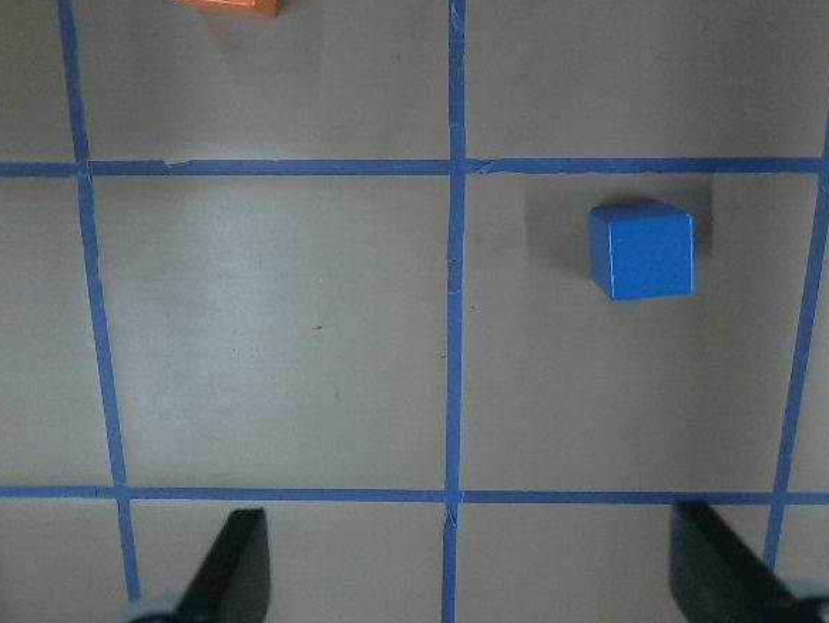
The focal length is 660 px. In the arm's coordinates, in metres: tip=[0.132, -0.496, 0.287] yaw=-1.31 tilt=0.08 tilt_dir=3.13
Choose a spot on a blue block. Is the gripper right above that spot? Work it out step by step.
Blue block: at (643, 241)
Where the gripper would land: (445, 291)
Gap right in the image ≈ 0.116 m
Gap up in the image ≈ 0.037 m
Image right, in the arm's axes = (cos(yaw), sin(yaw)) = (cos(-1.31), sin(-1.31)) = (0.258, -0.966)
Image up, in the arm's axes = (-sin(yaw), cos(yaw)) = (0.966, 0.258)
Move = gap right × image right + gap up × image up = 0.116 × (0.258, -0.966) + 0.037 × (0.966, 0.258) = (0.066, -0.103) m
Goal = tip + move = (0.132, -0.496) + (0.066, -0.103) = (0.198, -0.599) m
Length of the move = √(0.066² + (-0.103)²) = 0.122 m
Lined up (within 0.02 m)? 0.122 ≥ 0.02, so no
